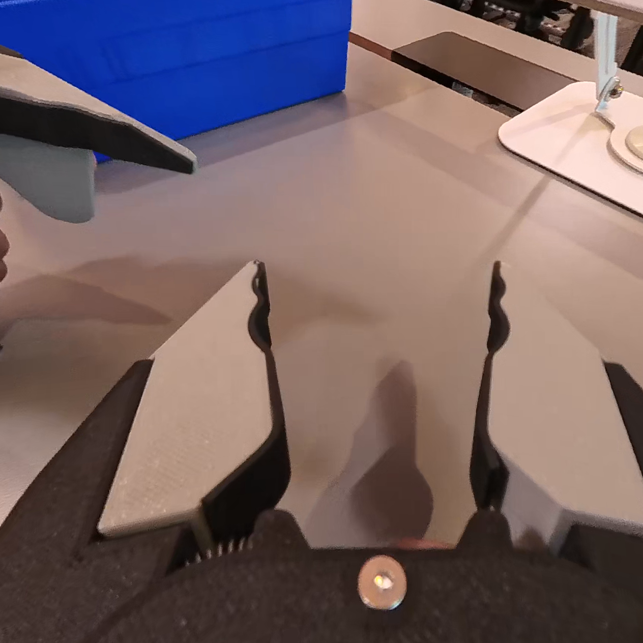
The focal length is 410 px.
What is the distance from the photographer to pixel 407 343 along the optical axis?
208 mm

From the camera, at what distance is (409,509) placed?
6.43 inches

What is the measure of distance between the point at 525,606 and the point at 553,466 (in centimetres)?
2.5

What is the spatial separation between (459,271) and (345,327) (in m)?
0.08

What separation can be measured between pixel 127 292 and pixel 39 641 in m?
0.21

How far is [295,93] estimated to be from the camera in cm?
34.9

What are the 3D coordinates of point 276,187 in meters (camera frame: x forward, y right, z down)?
(0.292, -0.029, -0.095)

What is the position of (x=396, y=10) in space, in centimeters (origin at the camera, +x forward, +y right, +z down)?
(49.6, 9.9, -40.0)

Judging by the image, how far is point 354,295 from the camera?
0.23m

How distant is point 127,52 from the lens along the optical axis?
27.2cm

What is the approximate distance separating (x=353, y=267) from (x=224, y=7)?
0.20 meters

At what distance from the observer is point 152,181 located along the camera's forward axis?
305 millimetres

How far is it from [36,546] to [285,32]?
34.6 cm

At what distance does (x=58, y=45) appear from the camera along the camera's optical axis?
0.832 ft

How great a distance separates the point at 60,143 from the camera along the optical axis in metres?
0.15

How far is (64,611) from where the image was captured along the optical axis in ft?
0.19

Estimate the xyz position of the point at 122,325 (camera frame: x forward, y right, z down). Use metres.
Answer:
(0.231, -0.100, 0.001)
